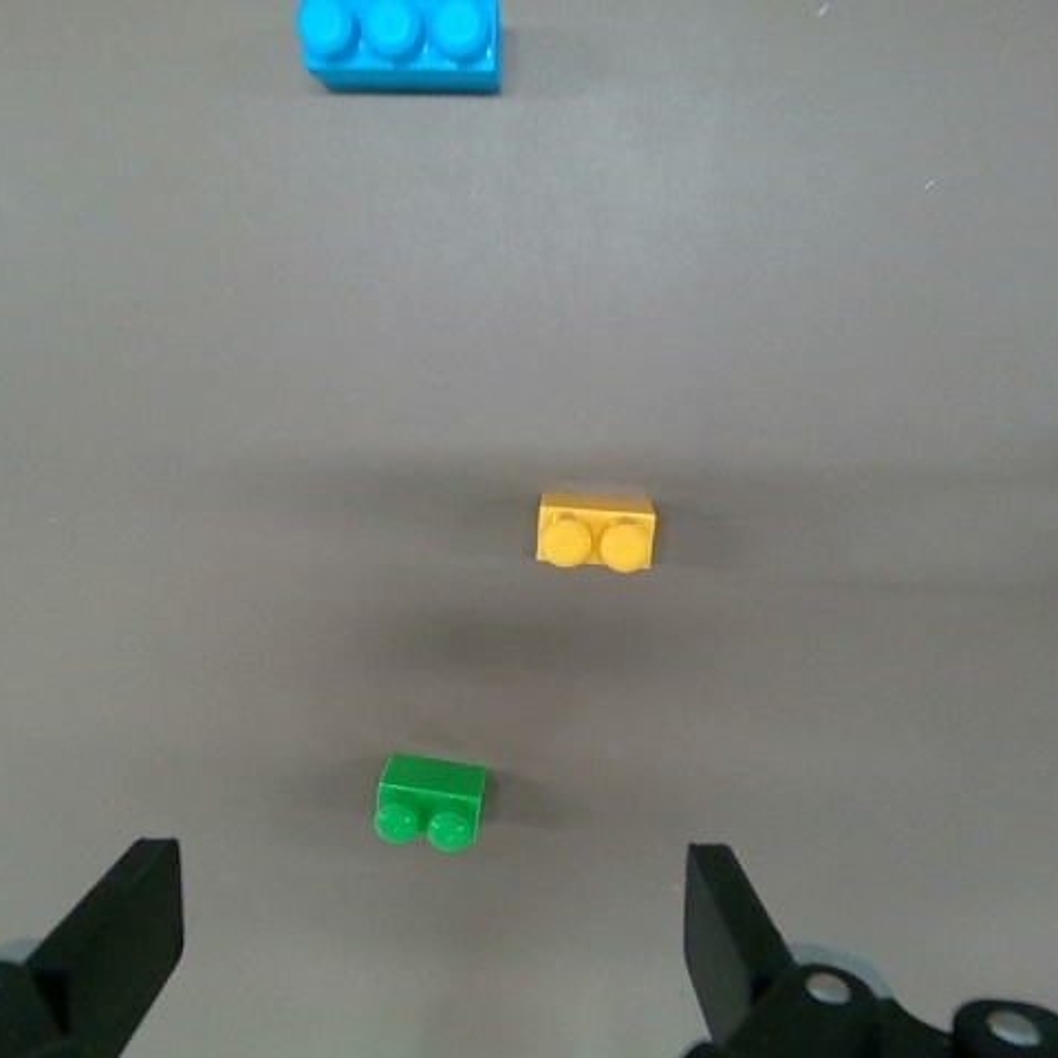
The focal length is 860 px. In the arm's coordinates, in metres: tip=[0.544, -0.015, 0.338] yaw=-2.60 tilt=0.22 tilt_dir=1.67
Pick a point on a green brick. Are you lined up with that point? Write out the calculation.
Green brick: at (433, 801)
Spot straight below the gripper: (531, 473)
Error right in the picture ≈ -0.059 m
Error up in the picture ≈ -0.191 m
Picture right, in the arm's axes = (cos(yaw), sin(yaw)) = (cos(-2.60), sin(-2.60)) = (-0.857, -0.516)
Picture up, in the arm's axes = (-sin(yaw), cos(yaw)) = (0.516, -0.857)
Move = error right × picture right + error up × picture up = -0.059 × (-0.857, -0.516) + (-0.191) × (0.516, -0.857) = (-0.048, 0.194) m
New position = tip + move = (0.544, -0.015) + (-0.048, 0.194) = (0.496, 0.179) m
Length of the move = √((-0.048)² + 0.194²) = 0.200 m
Lined up (within 0.02 m)? 0.200 ≥ 0.02, so no
